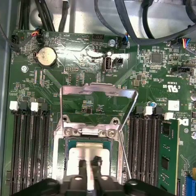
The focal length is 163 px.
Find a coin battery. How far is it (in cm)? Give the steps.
Location: (47, 56)
Edges: (41, 48), (51, 67)
Size in pixels = √((51 − 41)² + (67 − 48)²) = 21 px
Actual size ≈ 2.3 cm
Distance = focal length × actual size ÷ size in pixels = 163 × 2.3 ÷ 21 = 17.9 cm
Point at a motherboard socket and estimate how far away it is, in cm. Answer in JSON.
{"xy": [58, 155], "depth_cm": 17.4}
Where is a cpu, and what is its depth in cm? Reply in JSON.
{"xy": [76, 157], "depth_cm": 16.8}
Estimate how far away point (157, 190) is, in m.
0.09
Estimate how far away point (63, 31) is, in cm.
19.6
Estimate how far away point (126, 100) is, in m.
0.18
